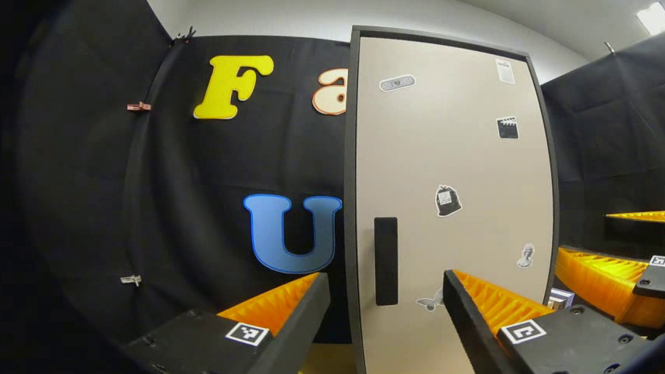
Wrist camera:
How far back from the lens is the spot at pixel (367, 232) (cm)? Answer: 33.7
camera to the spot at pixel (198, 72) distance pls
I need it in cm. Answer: 80.5
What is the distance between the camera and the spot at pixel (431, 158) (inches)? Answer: 13.2
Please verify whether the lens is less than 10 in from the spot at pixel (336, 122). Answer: no
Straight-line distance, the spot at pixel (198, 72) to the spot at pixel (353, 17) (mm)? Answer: 880
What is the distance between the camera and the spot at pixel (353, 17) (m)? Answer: 1.051
